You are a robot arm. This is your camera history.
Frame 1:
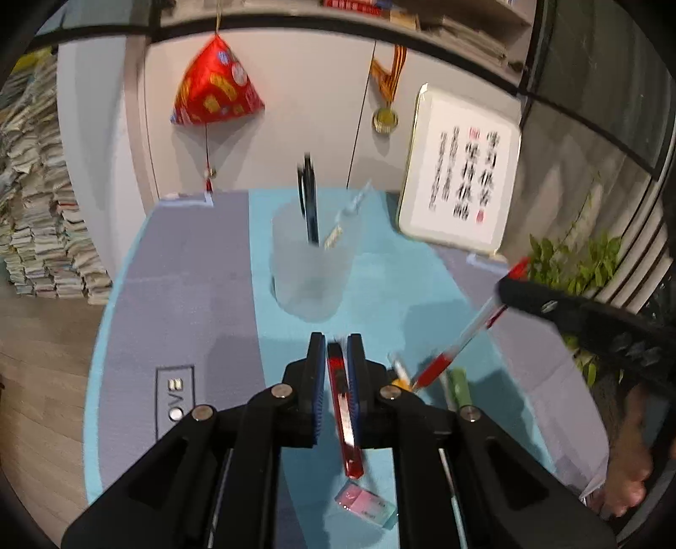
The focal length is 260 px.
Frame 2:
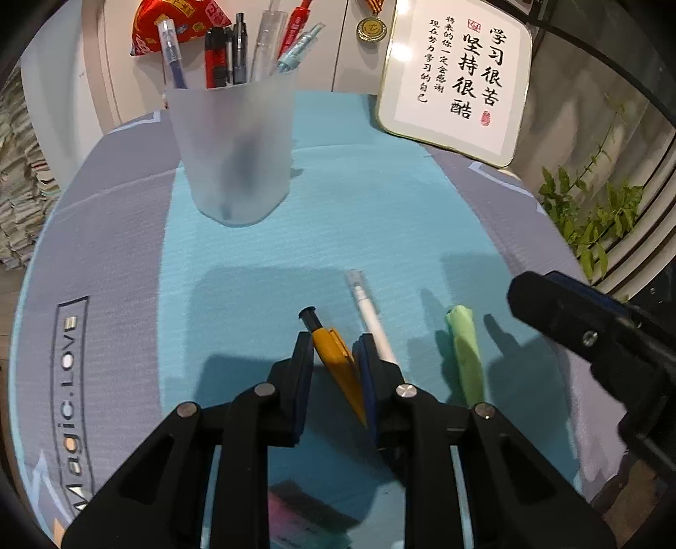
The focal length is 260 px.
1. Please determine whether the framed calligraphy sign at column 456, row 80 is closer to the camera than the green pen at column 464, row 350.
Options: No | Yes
No
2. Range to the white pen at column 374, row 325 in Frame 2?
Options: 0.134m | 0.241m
0.134m
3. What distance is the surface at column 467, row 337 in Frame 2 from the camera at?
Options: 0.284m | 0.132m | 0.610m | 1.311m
0.132m
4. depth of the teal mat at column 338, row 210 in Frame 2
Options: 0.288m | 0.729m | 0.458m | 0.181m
0.181m
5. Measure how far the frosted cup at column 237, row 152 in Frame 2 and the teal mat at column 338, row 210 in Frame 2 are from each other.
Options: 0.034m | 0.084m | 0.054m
0.084m
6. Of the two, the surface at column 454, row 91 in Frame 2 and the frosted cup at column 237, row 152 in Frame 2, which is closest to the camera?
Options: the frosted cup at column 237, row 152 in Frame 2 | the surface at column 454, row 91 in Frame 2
the frosted cup at column 237, row 152 in Frame 2
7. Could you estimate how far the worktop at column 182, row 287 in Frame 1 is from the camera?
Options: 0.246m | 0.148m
0.246m
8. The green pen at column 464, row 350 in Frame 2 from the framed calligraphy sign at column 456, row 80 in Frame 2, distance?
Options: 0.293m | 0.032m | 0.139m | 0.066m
0.293m
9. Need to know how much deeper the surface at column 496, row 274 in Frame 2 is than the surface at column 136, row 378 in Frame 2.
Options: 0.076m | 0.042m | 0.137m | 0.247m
0.076m
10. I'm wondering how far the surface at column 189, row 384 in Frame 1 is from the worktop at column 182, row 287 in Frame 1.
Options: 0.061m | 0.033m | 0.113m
0.113m
